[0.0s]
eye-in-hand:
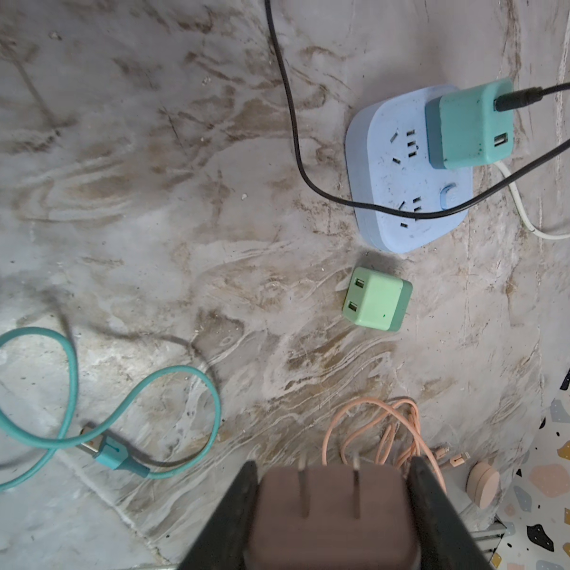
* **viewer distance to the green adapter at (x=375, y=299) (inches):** 9.6
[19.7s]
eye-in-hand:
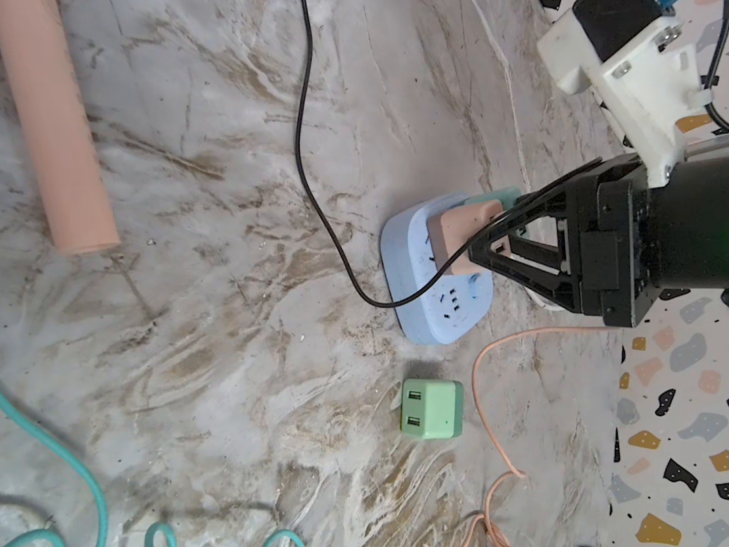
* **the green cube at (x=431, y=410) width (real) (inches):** 2.0
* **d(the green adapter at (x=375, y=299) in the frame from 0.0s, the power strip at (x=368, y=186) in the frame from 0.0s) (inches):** 3.1
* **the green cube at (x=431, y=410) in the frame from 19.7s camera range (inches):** 12.7
